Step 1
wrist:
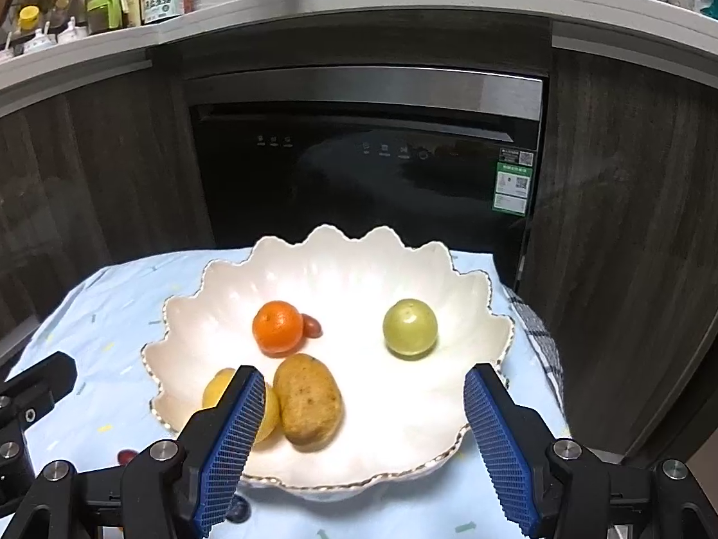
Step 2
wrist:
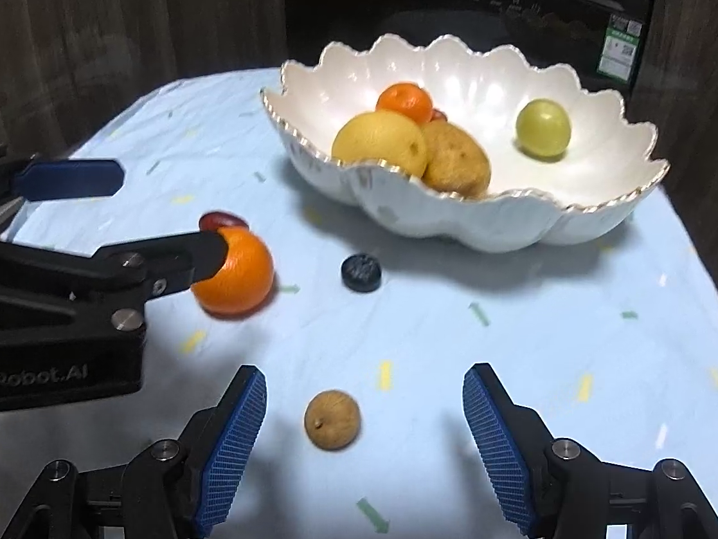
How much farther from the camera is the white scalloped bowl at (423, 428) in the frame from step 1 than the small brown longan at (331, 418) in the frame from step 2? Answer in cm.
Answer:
13
